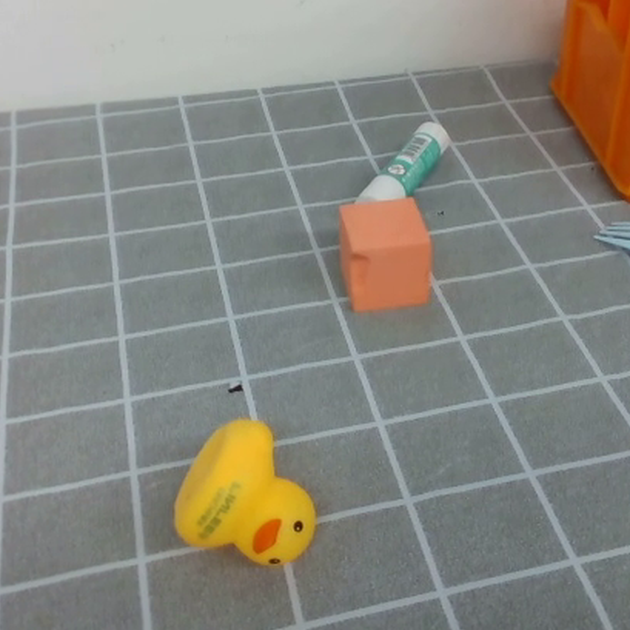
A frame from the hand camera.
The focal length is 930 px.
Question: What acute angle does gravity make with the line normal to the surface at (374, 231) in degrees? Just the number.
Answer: 2

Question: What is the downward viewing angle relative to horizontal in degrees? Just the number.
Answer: 41

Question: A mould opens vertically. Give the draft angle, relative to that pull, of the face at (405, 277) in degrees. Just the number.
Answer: 0

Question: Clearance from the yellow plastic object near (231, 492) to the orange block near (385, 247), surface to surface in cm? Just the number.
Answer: 10.8

